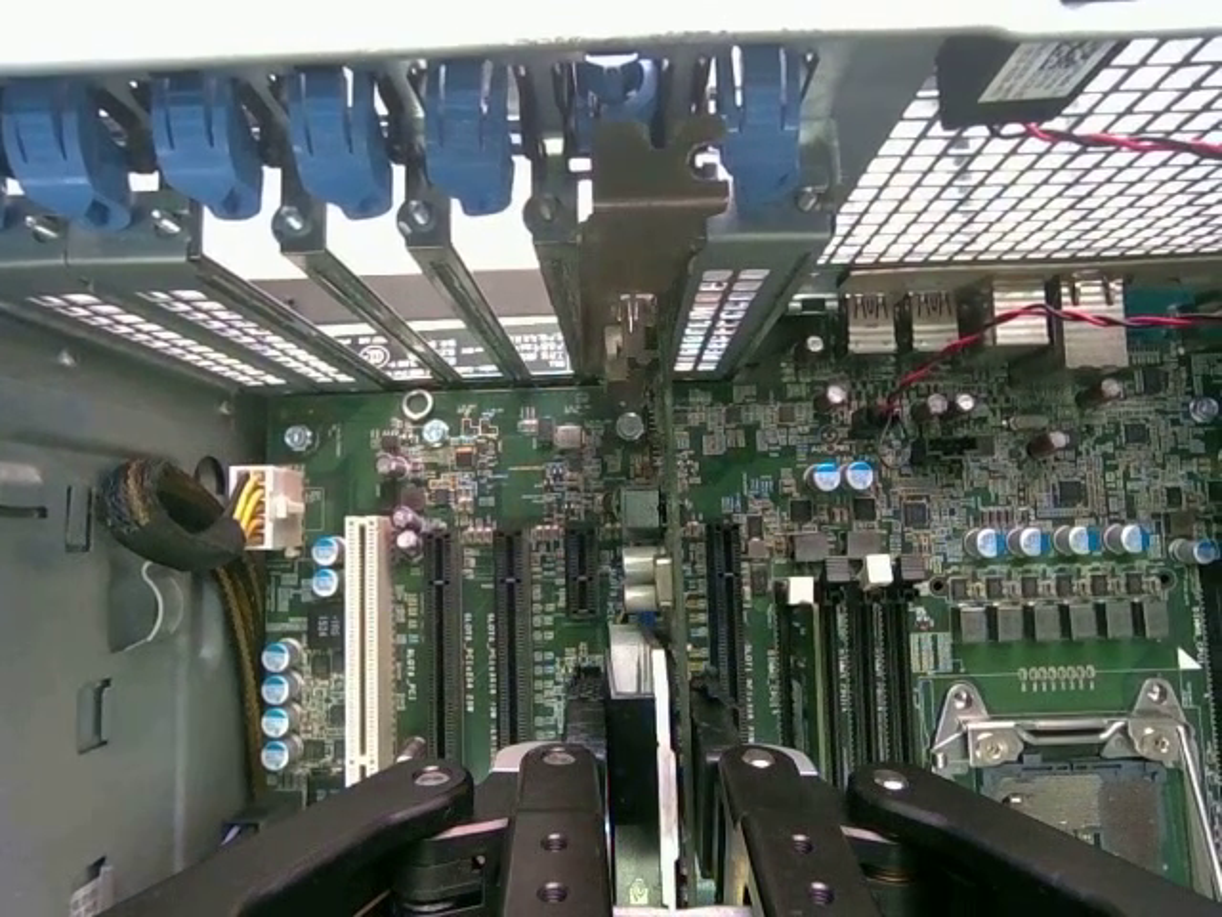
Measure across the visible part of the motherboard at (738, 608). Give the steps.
Actual span ≈ 27.4 cm
Edges: (271, 604), (1204, 613)
Span in the image = √((1204 - 271)² + (613 - 604)²) = 933 px
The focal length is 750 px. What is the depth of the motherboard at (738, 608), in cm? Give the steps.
Distance = focal length · actual span / span in the image = 750 · 27.4 / 933 = 22.0 cm
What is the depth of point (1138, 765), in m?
0.211
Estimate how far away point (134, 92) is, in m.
0.108
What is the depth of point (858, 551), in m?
0.218
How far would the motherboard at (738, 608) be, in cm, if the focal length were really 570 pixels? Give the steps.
Distance = focal length · actual span / span in the image = 570 · 27.4 / 933 = 16.7 cm
